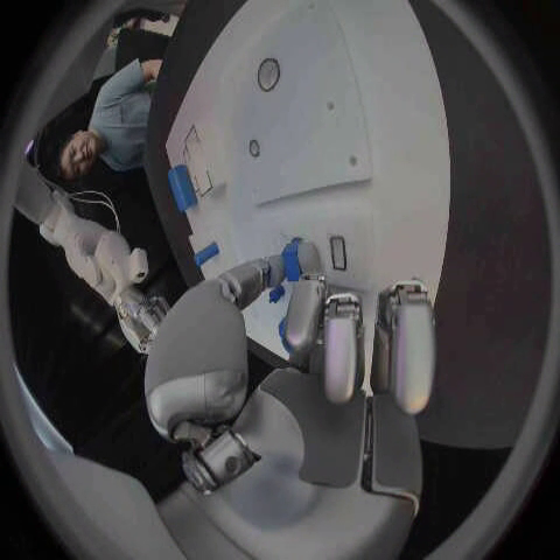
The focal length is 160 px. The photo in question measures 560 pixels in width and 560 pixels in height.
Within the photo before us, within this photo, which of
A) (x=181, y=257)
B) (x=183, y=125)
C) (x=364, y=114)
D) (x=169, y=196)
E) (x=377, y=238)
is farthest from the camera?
(x=181, y=257)

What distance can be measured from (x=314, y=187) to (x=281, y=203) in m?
0.039

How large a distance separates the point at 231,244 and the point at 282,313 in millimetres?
104

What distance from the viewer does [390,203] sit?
0.085 m

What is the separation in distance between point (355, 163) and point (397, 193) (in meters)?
0.031

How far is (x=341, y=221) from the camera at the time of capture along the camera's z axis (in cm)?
10.9

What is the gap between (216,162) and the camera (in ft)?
0.498

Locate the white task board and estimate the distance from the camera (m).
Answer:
(385, 140), 0.069 m

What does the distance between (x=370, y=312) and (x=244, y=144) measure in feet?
0.547

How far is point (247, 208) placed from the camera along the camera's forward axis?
0.538 ft

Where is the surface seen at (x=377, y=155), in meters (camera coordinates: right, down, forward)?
(0.058, -0.061, 0.077)

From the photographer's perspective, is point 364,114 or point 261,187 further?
point 261,187

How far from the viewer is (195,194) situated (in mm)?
216

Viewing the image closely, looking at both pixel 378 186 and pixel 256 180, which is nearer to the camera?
pixel 378 186

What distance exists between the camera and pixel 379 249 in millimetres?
102

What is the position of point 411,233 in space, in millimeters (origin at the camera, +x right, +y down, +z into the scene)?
(85, -24, 83)

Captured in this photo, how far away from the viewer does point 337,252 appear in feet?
0.393

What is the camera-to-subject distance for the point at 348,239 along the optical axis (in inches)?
4.36
